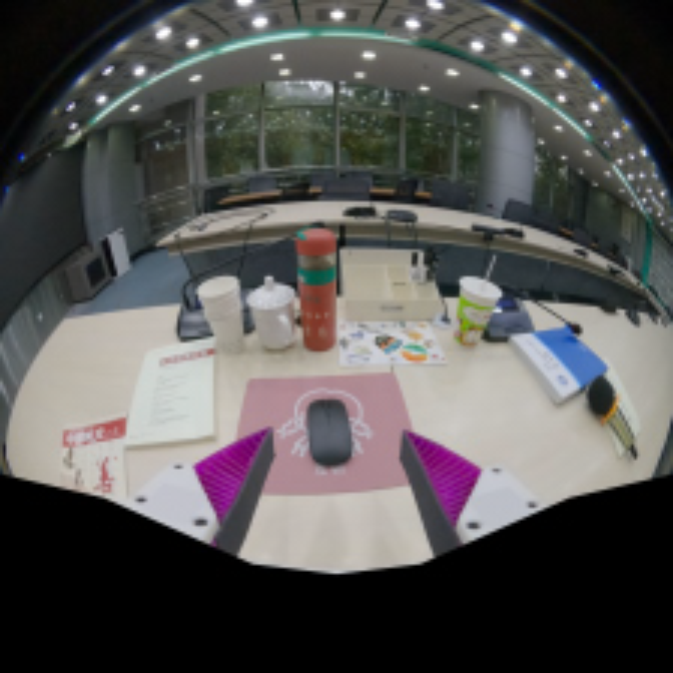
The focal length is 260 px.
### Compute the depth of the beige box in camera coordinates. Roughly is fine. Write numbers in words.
five hundred ninety-six millimetres

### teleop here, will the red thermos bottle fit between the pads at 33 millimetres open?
no

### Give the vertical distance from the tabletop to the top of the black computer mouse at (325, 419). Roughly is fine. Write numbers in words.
twenty-four millimetres

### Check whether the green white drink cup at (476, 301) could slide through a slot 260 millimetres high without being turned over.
yes

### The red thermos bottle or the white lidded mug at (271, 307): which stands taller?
the red thermos bottle

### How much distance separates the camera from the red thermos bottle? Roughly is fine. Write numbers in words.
three hundred ninety-five millimetres

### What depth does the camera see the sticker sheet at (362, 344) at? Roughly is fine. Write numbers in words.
five hundred twenty-nine millimetres

